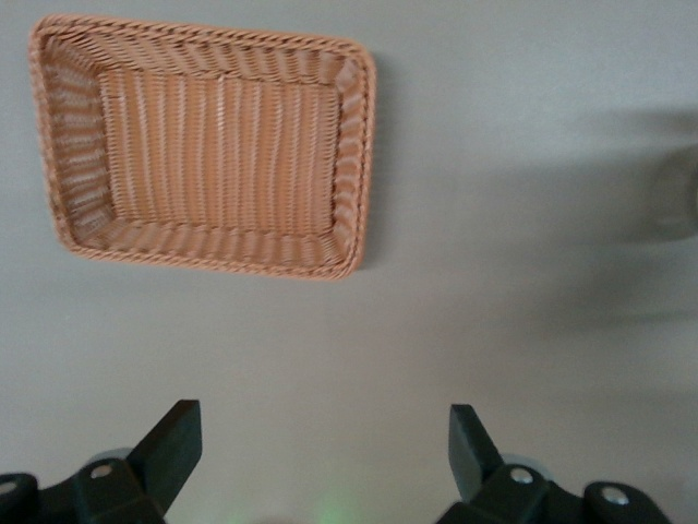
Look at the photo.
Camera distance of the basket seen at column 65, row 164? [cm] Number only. 45.6
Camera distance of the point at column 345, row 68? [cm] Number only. 42.7
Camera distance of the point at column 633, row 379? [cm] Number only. 56.7
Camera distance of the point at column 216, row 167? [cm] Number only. 49.7
